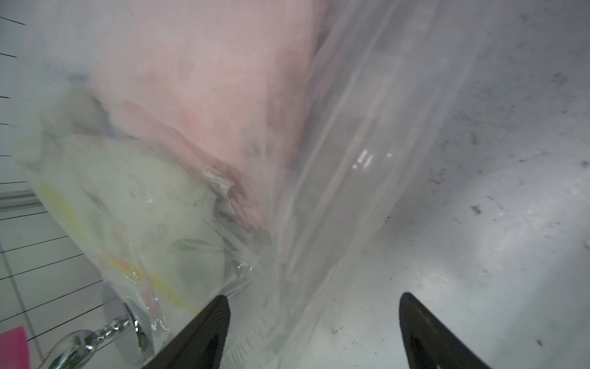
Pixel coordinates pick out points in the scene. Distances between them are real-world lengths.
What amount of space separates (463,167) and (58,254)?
2.493ft

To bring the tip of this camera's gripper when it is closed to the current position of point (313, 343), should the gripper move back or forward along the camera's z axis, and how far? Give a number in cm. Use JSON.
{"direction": "forward", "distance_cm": 7.8}

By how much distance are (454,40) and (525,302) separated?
12.7 cm

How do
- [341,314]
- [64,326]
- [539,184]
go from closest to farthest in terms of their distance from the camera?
[539,184] → [341,314] → [64,326]

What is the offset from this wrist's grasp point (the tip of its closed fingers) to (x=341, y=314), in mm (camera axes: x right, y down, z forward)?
(29, 41, 60)

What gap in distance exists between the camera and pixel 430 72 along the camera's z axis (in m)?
0.107

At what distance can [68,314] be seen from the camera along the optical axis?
0.426 meters

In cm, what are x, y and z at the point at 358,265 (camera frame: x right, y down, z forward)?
(3.8, 5.2, 14.3)

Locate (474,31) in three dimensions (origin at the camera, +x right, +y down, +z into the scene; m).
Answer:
(0.080, -0.067, 0.097)

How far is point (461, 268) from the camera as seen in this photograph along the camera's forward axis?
115mm

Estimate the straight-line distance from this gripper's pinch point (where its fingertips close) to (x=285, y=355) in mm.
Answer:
137

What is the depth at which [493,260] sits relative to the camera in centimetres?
10.7

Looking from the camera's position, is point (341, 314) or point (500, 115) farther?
point (341, 314)

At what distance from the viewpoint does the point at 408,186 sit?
12.0cm

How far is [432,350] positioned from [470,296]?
0.069 m

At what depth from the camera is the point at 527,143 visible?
94mm

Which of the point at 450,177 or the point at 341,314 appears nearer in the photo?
the point at 450,177

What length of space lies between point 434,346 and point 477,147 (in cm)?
8.7

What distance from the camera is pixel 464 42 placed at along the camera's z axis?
99 millimetres

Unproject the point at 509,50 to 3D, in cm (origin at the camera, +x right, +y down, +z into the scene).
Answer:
(9.2, -5.6, 9.2)

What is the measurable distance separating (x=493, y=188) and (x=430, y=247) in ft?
0.138

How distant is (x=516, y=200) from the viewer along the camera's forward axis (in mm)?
99

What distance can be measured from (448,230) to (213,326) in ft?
0.405

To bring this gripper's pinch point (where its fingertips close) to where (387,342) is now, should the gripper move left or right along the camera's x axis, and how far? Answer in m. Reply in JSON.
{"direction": "right", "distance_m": 0.058}

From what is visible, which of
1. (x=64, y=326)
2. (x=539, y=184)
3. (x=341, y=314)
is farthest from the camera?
(x=64, y=326)

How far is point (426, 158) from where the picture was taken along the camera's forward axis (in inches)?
4.47

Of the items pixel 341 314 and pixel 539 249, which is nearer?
pixel 539 249
